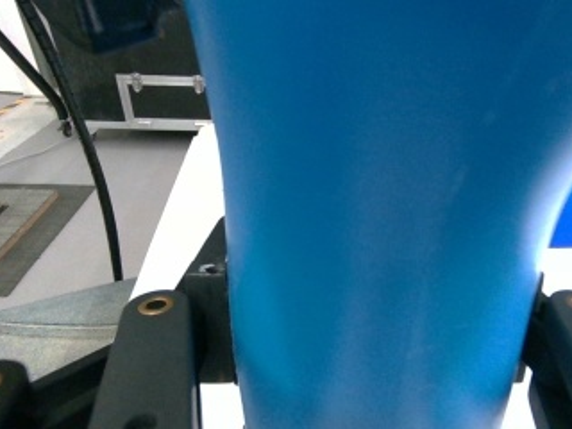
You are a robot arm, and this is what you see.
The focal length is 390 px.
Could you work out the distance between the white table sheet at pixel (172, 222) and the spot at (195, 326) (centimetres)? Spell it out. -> Twenty-five centimetres
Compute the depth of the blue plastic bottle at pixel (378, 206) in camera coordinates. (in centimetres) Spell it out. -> Five centimetres
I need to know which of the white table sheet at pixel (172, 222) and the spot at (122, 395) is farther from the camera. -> The white table sheet at pixel (172, 222)
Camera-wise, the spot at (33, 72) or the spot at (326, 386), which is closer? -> The spot at (326, 386)
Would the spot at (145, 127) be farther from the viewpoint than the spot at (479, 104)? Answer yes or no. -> Yes
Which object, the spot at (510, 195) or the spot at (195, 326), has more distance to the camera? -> The spot at (195, 326)
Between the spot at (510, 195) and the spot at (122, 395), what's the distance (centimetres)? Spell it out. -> Six centimetres
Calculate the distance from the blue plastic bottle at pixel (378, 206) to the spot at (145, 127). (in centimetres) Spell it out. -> One hundred eighty-five centimetres
